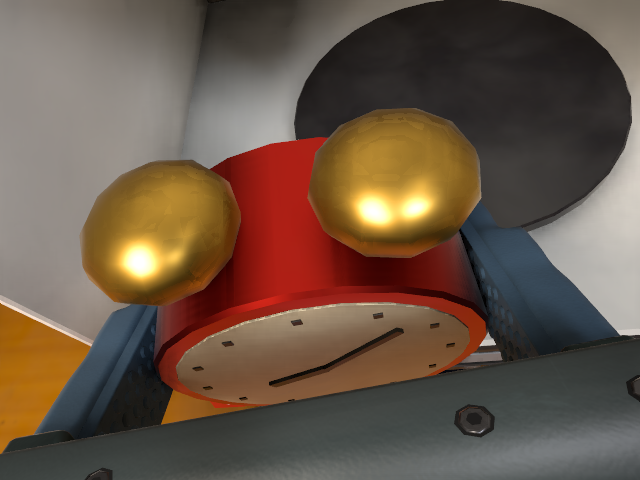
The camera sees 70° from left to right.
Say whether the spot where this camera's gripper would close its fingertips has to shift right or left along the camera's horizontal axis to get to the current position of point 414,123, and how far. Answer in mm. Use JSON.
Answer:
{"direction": "right", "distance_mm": 19}

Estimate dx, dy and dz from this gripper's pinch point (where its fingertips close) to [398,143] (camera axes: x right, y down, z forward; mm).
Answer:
(15, -20, -72)

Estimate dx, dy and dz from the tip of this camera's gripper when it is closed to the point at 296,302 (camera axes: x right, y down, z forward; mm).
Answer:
(-3, 9, -68)

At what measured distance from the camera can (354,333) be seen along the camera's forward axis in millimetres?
100

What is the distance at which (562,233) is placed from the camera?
0.203m

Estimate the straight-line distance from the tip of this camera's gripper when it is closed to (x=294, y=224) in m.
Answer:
0.062

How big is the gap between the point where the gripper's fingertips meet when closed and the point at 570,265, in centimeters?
11.7

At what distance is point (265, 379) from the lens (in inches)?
4.76

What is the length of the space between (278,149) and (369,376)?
0.228 feet

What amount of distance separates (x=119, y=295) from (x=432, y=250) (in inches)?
2.46

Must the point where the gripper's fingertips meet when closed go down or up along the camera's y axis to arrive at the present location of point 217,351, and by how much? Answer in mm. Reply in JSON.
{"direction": "down", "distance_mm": 21}

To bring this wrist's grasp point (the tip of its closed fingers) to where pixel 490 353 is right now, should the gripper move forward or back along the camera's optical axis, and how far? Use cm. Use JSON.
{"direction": "forward", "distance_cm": 4.2}

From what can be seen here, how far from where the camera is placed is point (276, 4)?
331 millimetres

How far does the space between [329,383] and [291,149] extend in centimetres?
6.9

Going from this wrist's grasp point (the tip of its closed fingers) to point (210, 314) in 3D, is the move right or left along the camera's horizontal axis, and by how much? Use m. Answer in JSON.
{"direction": "left", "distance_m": 0.020}

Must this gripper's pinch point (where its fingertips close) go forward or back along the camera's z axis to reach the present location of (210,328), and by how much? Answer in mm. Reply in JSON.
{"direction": "back", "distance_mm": 63}

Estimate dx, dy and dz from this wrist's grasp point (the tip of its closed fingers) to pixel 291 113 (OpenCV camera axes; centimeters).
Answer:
(-1.6, -7.9, 12.0)

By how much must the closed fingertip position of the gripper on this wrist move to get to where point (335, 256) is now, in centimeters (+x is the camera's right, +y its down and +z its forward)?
(0.4, 0.0, -6.6)

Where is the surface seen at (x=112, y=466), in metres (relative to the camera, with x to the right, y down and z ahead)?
(-0.029, 0.031, 0.063)

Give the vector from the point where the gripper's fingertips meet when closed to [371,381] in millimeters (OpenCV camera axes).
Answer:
(17, 39, -18)
